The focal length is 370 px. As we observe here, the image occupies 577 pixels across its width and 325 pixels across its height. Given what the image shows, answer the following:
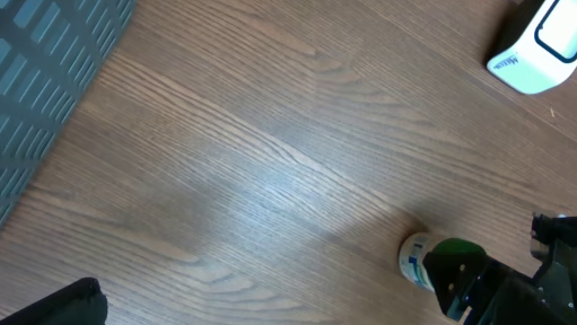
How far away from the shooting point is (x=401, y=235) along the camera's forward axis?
46.8 cm

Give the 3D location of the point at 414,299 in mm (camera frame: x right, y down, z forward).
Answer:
(162, 176, 467)

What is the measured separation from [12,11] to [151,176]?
0.237m

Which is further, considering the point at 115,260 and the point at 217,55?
the point at 217,55

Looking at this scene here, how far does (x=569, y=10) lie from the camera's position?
0.457m

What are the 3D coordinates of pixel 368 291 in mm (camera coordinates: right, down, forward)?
(99, 160, 452)

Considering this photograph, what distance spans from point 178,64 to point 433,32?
0.337 m

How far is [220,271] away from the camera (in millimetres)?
409

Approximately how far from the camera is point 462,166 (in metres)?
0.498

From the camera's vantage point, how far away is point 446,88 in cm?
50.0

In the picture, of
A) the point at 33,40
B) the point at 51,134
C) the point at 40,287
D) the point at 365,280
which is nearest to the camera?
the point at 33,40

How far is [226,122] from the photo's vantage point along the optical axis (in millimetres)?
421

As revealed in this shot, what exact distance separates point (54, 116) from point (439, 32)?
0.470 m

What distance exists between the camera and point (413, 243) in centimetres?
43.9

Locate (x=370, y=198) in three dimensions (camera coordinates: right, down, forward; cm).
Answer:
(10.3, 4.5, 46.1)

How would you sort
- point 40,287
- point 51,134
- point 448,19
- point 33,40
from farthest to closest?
point 448,19 > point 40,287 > point 51,134 > point 33,40

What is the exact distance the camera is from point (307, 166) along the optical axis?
442 millimetres

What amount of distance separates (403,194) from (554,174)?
25.2 centimetres

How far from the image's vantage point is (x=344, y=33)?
46.7cm

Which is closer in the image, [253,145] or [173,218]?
[173,218]

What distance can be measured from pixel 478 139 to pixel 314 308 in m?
0.318

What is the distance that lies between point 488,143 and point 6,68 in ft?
1.751

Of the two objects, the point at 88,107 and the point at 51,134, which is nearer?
the point at 51,134
